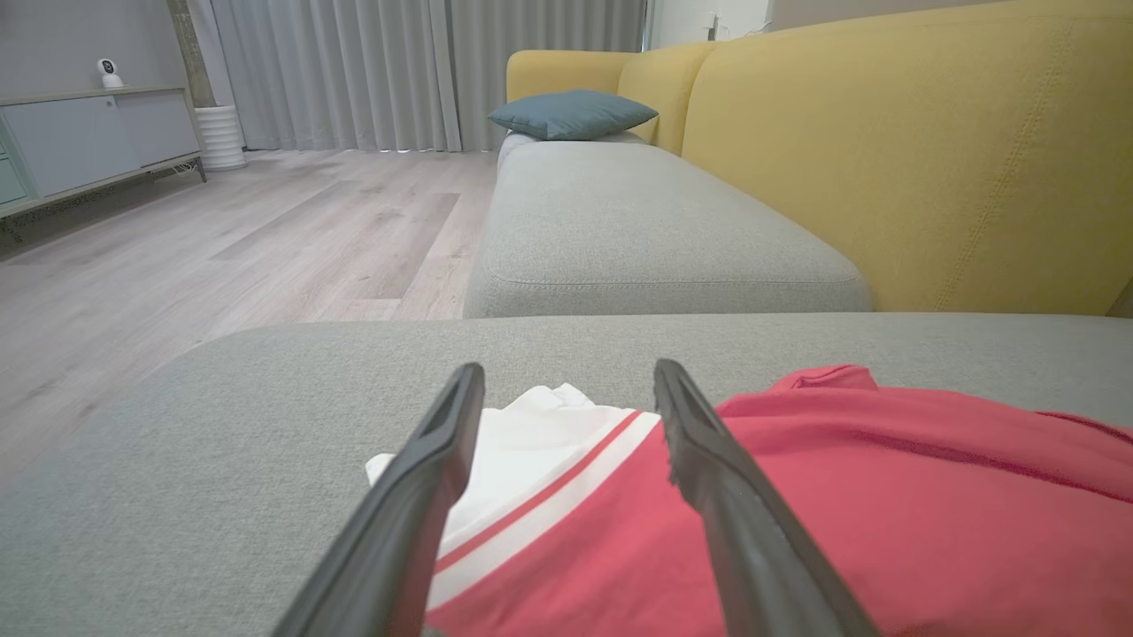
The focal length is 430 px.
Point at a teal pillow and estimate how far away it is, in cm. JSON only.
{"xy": [576, 113], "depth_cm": 149.6}
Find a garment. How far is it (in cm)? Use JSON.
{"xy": [958, 494], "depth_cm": 16.5}
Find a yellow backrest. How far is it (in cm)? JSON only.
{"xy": [922, 129], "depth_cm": 55.0}
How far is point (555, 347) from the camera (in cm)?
33.5
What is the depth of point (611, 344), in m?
0.341
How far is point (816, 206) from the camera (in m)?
0.755
